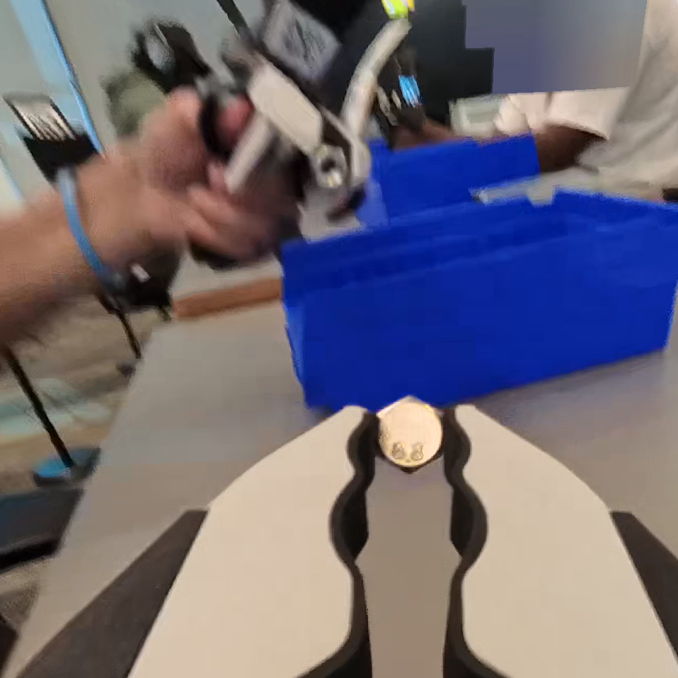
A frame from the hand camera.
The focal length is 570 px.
**Check which of the silver steel bolt at <410, 436> and the spot at pixel <146, 47> is farther from the camera.
a. the silver steel bolt at <410, 436> b. the spot at pixel <146, 47>**
b

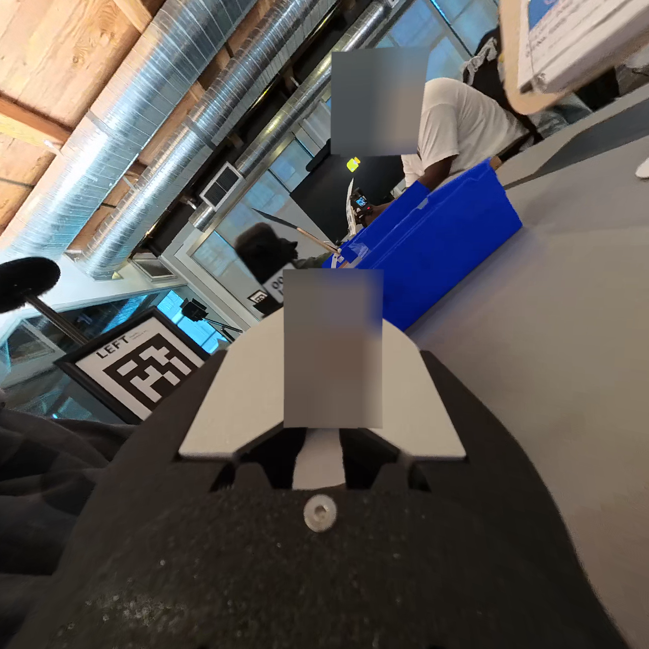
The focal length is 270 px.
**Check which of the spot at pixel <253, 357> and the white shirt at <463, 123> is farther from the camera.
a. the white shirt at <463, 123> b. the spot at pixel <253, 357>**
a

